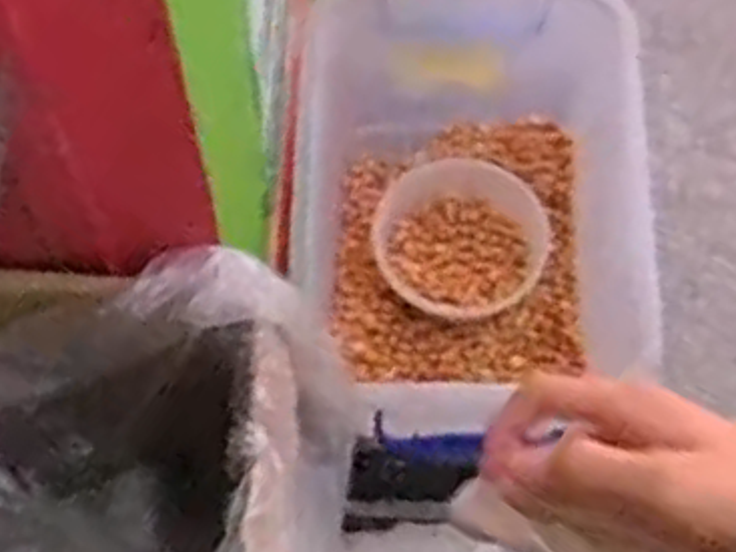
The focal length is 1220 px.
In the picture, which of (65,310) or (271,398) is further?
(65,310)

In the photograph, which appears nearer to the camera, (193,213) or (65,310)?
(193,213)

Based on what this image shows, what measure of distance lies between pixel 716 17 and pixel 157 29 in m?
1.432

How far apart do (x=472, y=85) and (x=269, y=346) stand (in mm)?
536

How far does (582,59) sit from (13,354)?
1.946 feet

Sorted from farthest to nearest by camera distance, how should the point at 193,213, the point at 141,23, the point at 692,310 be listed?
the point at 692,310, the point at 193,213, the point at 141,23

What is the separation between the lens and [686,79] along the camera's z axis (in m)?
1.818

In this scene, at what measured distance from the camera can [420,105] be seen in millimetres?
1246

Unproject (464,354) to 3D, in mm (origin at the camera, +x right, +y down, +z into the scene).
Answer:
(89, 73, 1146)

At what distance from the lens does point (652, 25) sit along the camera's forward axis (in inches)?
72.24

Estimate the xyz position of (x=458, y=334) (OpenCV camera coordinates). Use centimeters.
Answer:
(8.4, 5.4, 115.5)

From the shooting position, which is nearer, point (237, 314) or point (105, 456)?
point (237, 314)

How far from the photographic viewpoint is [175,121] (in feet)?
2.127

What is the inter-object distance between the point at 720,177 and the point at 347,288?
79.9 cm

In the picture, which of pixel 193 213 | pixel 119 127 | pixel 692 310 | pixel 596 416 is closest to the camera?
pixel 596 416

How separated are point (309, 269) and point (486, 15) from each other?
0.965 ft

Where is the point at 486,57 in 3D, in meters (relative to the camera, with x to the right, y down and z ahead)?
(0.112, -0.208, 1.169)

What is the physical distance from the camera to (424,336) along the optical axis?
1.153 meters

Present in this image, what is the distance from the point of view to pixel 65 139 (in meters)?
0.670

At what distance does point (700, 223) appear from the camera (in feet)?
5.619

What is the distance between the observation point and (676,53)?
1830mm

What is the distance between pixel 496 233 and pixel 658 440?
719 mm

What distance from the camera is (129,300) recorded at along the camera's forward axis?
29.09 inches
